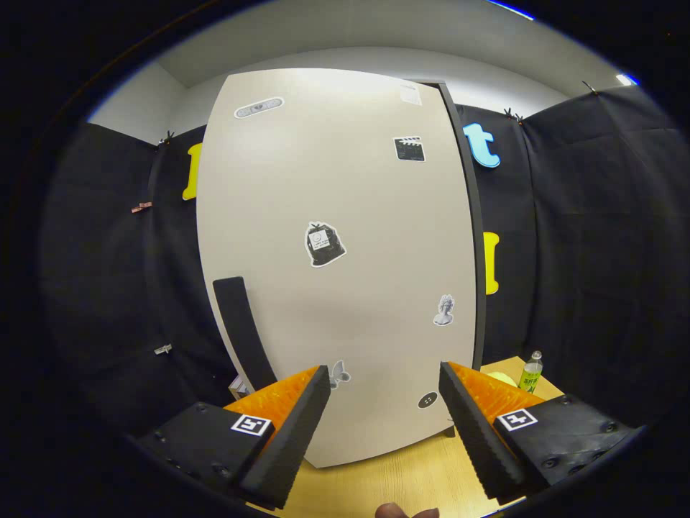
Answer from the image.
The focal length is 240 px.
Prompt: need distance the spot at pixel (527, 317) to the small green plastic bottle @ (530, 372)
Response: 24.9 in

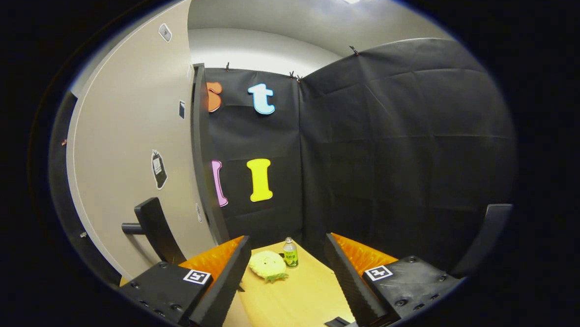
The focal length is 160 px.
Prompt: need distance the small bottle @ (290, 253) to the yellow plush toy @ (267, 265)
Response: 5.5 in

